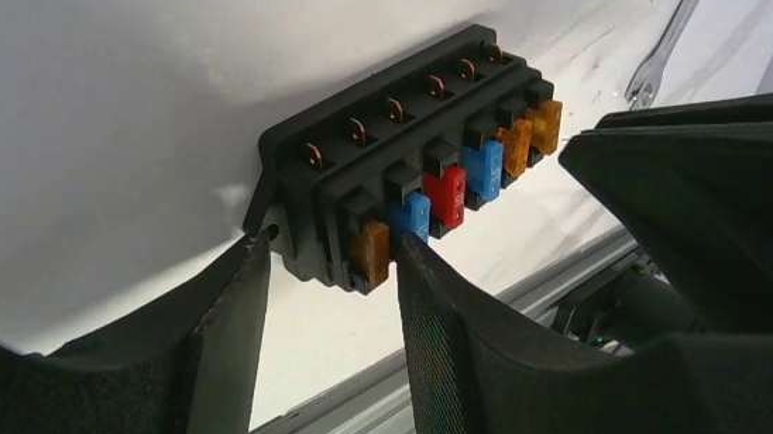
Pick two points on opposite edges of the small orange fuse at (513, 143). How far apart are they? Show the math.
Real size ≈ 1.8 cm
Endpoints: (508, 174), (517, 119)
Size in pixels = √((517 - 508)² + (174 - 119)²) = 56 px
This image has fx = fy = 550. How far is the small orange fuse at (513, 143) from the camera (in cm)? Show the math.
Depth = focal length · real size / size in pixels = 550 · 1.8 / 56 = 17.7 cm
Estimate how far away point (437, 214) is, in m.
0.16
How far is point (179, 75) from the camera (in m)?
0.12
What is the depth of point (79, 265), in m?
0.13
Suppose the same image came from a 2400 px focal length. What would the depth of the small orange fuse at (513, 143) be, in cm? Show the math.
Depth = focal length · real size / size in pixels = 2400 · 1.8 / 56 = 77.1 cm
